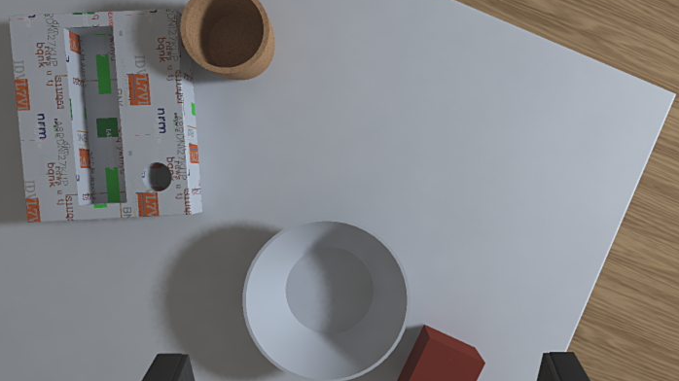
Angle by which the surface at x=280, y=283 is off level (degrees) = 54
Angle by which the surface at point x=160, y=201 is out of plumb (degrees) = 90
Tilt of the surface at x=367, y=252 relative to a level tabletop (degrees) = 55
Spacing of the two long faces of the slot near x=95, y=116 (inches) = 1.1
